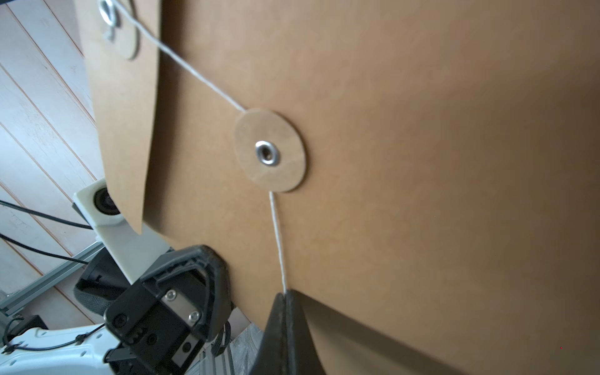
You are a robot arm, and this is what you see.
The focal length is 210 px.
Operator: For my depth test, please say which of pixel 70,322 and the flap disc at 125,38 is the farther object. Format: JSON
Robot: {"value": "pixel 70,322"}
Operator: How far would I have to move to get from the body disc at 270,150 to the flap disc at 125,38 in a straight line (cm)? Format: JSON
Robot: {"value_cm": 5.7}
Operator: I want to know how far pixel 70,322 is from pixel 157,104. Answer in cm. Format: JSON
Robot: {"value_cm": 73.7}
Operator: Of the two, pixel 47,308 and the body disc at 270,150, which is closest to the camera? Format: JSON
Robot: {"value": "body disc at 270,150"}
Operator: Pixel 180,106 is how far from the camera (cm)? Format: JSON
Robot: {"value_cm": 7.3}
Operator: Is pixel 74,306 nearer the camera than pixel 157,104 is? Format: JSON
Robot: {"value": false}
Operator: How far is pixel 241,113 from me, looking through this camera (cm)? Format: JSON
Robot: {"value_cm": 6.1}
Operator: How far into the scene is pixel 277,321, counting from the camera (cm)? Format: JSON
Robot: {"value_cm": 7.4}
